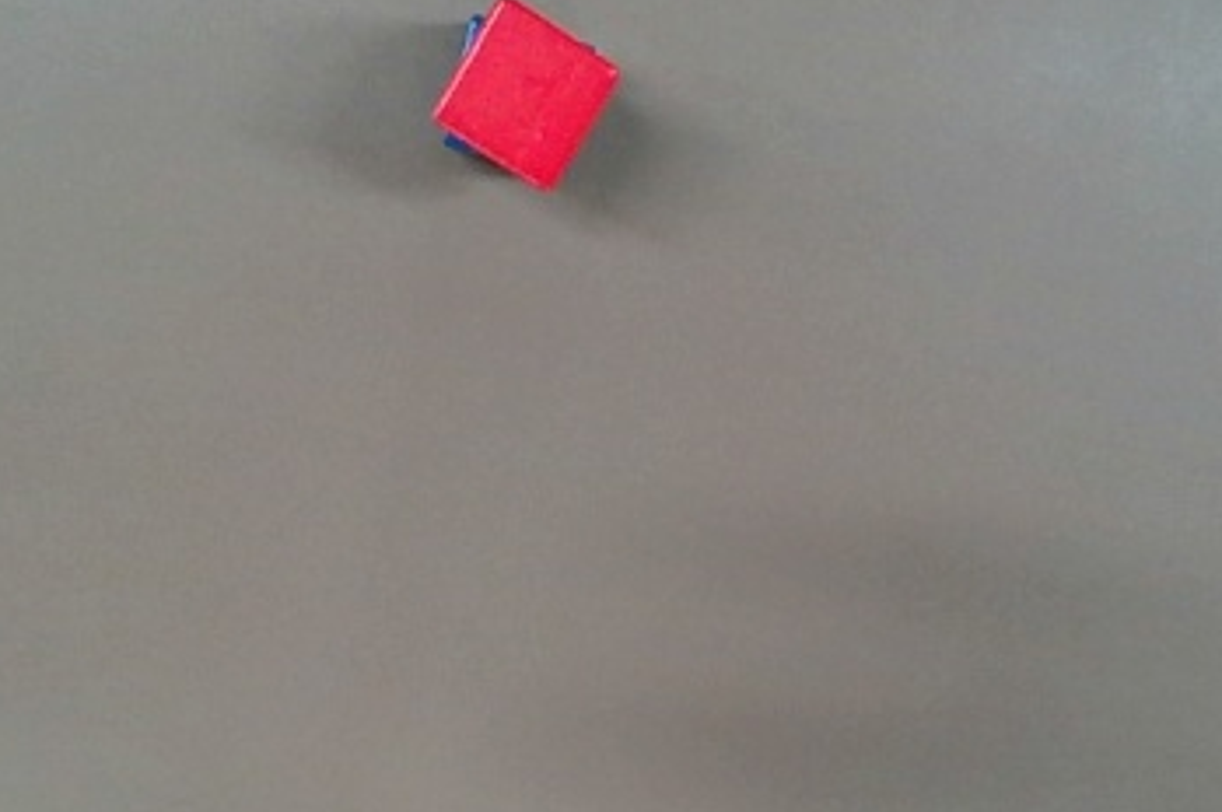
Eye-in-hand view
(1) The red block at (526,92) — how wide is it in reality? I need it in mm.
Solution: 51 mm
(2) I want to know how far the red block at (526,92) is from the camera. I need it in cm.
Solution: 48.4 cm
